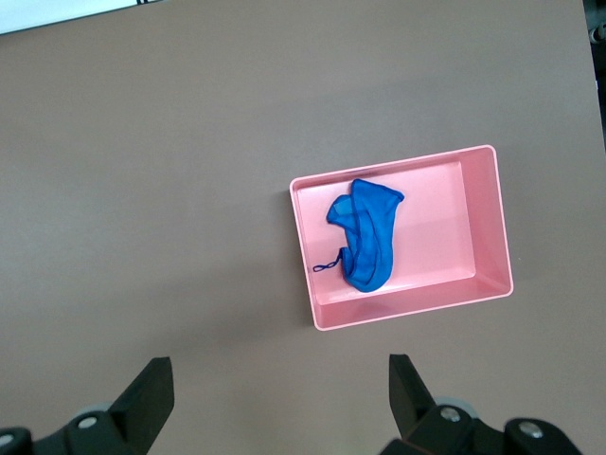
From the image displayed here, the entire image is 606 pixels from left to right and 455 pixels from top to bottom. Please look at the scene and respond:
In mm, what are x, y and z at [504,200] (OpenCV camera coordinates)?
(362, -52, 663)

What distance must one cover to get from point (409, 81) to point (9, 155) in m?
0.71

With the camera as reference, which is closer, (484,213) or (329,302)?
(484,213)

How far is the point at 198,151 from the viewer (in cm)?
64.3

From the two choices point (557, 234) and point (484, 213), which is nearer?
point (484, 213)

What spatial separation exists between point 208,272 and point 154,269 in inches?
3.83

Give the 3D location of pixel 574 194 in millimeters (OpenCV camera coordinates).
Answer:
(493, -63, 665)

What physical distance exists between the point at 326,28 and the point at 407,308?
0.49 meters

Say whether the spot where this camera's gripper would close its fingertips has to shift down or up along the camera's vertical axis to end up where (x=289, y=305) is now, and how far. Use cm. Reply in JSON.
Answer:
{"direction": "down", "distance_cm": 8.0}

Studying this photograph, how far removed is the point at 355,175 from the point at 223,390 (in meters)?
0.46

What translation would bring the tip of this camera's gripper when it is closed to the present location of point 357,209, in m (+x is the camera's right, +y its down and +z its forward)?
(0.100, -0.094, 0.464)

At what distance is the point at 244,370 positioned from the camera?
67.9 centimetres

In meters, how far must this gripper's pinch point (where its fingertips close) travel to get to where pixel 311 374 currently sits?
0.56

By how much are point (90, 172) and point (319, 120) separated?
0.41 m

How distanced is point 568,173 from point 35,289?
39.02 inches

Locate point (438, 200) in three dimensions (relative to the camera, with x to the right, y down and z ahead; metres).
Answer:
(0.241, -0.051, 0.658)

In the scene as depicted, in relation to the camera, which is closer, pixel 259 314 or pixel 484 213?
pixel 484 213

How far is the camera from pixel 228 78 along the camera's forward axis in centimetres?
63.4

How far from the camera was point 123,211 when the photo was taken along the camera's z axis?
64.9cm

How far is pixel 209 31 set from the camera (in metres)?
0.63

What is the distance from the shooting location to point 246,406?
68.5 centimetres

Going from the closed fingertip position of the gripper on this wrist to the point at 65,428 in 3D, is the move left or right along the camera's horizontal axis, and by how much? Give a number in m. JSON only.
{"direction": "left", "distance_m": 0.057}

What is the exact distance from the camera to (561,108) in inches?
25.64

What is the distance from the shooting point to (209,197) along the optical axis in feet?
2.13

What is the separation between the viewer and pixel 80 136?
636 mm
